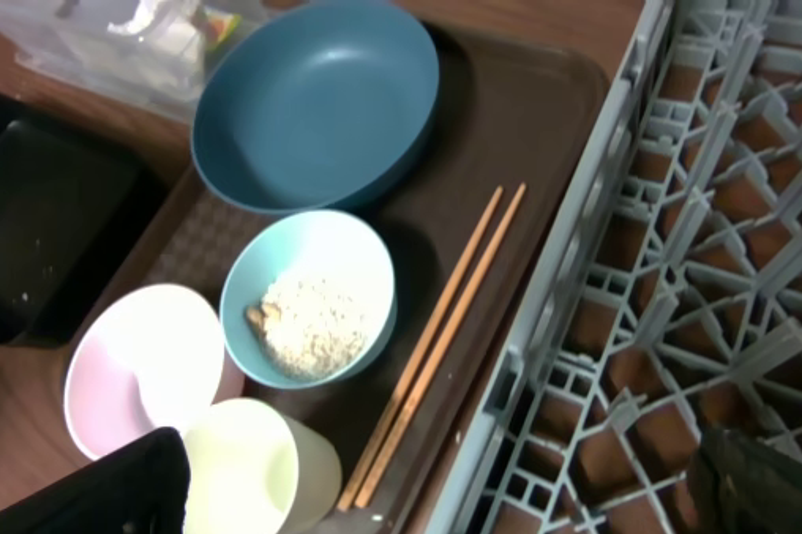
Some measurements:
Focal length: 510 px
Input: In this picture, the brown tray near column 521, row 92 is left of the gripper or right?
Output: Right.
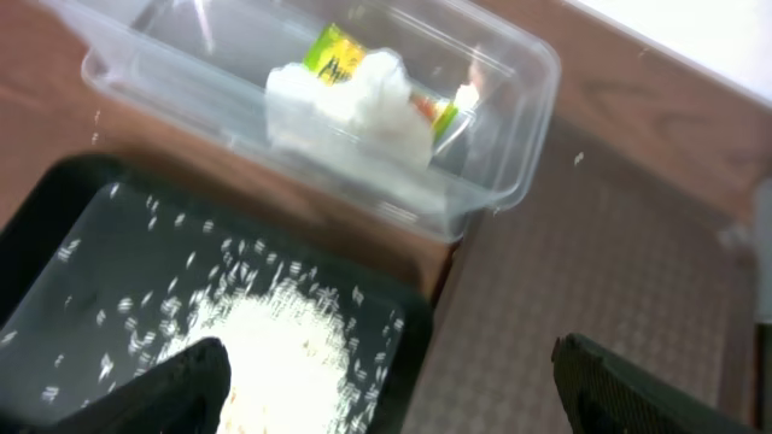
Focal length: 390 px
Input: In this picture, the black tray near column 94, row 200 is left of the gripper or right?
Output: Left.
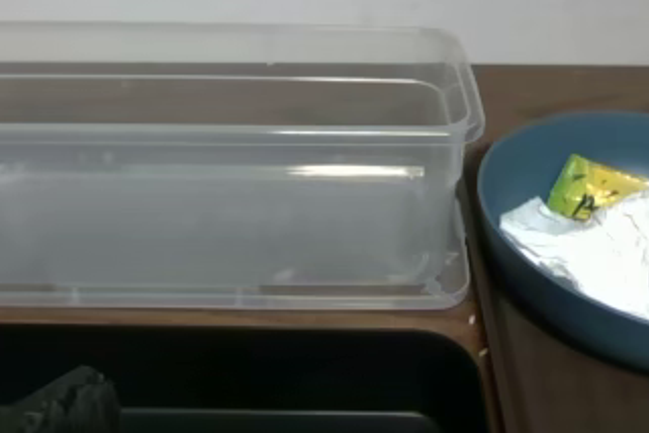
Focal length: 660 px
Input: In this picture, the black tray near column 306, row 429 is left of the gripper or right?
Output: Left.
